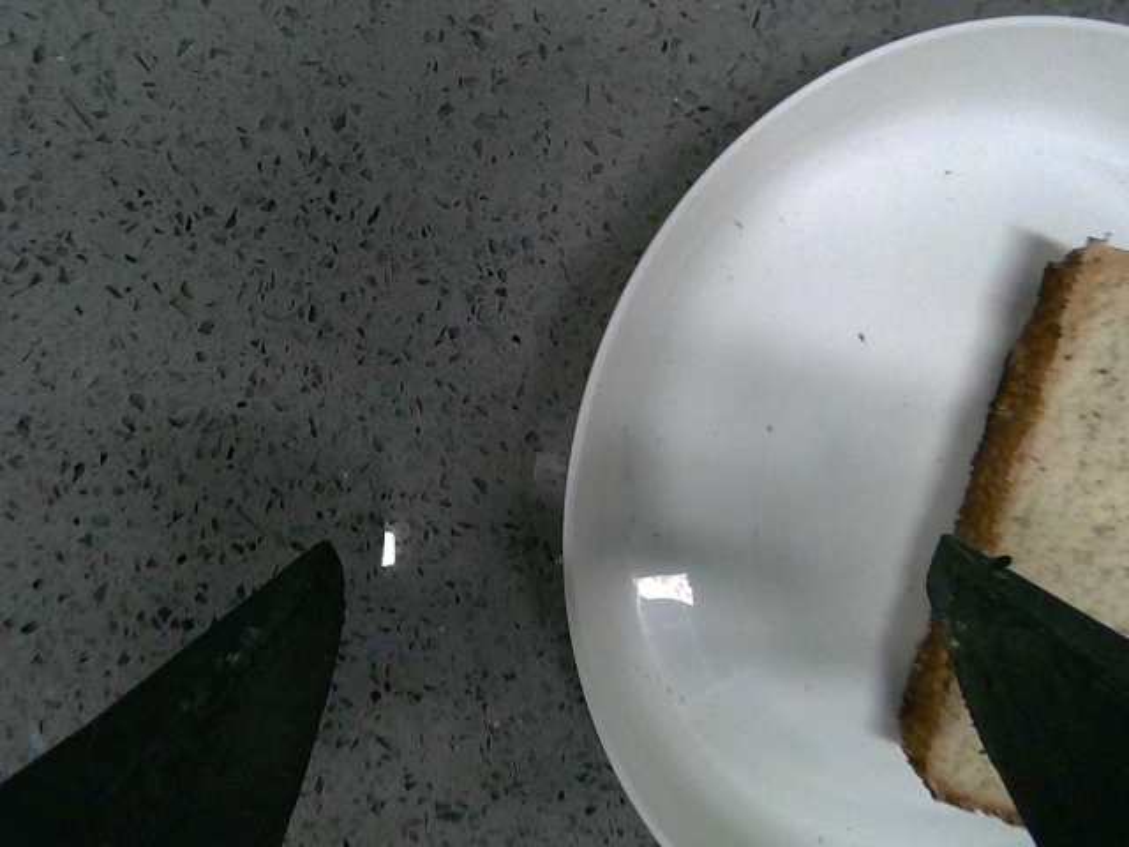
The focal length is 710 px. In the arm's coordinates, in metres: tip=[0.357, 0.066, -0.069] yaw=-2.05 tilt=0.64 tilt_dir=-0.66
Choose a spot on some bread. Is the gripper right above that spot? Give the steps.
Bread: pixel (1048, 486)
Going straight down, the gripper lands at: (605, 552)
Gap right in the picture ≈ 0.081 m
Gap up in the picture ≈ 0.013 m
Picture right, in the arm's axes = (cos(yaw), sin(yaw)) = (cos(-2.05), sin(-2.05)) = (-0.461, -0.887)
Picture up, in the arm's axes = (-sin(yaw), cos(yaw)) = (0.887, -0.461)
Move = gap right × picture right + gap up × picture up = 0.081 × (-0.461, -0.887) + 0.013 × (0.887, -0.461) = (-0.026, -0.078) m
New position = tip + move = (0.357, 0.066) + (-0.026, -0.078) = (0.331, -0.012) m
Length of the move = √((-0.026)² + (-0.078)²) = 0.082 m
Lined up (within 0.02 m)? 0.082 ≥ 0.02, so no
